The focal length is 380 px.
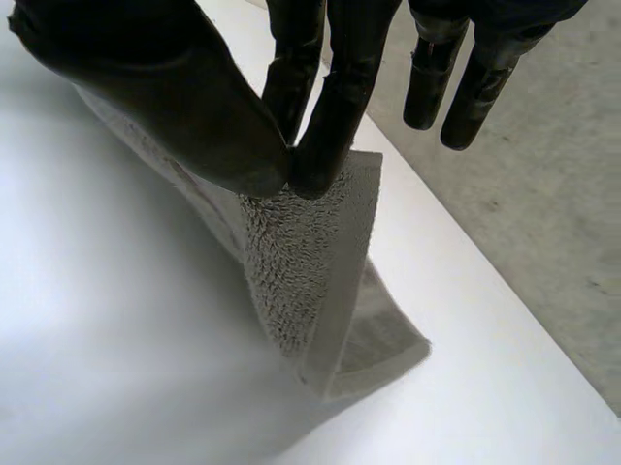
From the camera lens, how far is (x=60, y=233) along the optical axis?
0.924ft

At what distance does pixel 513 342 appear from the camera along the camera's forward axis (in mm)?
568

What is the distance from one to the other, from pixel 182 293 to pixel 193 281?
1.4 centimetres

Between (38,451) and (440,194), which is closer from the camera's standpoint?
(38,451)

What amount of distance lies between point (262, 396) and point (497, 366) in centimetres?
36.1

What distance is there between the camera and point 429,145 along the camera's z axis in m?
0.792

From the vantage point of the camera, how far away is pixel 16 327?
0.231 metres

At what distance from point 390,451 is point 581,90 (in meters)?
0.619

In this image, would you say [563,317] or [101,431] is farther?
[563,317]

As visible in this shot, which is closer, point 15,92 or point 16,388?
point 16,388

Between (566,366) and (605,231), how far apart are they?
228 millimetres

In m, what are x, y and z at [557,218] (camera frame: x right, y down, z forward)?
(0.421, -0.018, 0.638)

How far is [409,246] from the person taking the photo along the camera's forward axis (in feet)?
1.901

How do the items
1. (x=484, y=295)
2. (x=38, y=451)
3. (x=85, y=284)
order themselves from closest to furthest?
(x=38, y=451) → (x=85, y=284) → (x=484, y=295)

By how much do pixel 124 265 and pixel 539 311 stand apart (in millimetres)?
673

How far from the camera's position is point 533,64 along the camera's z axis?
649mm

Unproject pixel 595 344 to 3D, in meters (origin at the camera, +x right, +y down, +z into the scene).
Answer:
(0.466, 0.187, 0.612)

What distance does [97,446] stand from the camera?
215mm

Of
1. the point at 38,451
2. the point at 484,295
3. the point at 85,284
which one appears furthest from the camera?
the point at 484,295

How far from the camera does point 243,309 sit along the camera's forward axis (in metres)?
0.318

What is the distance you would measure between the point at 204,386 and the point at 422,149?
68.1 centimetres

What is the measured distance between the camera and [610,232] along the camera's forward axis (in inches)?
23.20

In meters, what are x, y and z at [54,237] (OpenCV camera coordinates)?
(-0.185, 0.006, 0.277)
